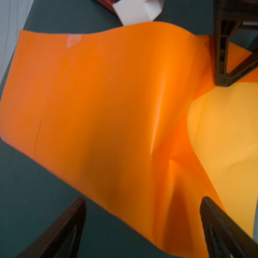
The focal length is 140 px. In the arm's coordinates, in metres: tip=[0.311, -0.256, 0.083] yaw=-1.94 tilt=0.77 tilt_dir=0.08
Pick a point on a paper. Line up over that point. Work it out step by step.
Paper: pixel (95, 100)
Going straight down, the gripper lands at: (167, 188)
Offset right in the picture ~ -0.046 m
Offset up in the picture ~ 0.077 m
Picture right, in the arm's axes = (cos(yaw), sin(yaw)) = (cos(-1.94), sin(-1.94)) = (-0.361, -0.933)
Picture up, in the arm's axes = (-sin(yaw), cos(yaw)) = (0.933, -0.361)
Move = offset right * picture right + offset up * picture up = -0.046 * (-0.361, -0.933) + 0.077 * (0.933, -0.361) = (0.088, 0.015) m
Target = tip + move = (0.311, -0.256) + (0.088, 0.015) = (0.399, -0.241) m
Distance to move = sqrt(0.088**2 + 0.015**2) = 0.089 m
Lined up to begin with (within 0.02 m)? 0.089 >= 0.02, so no
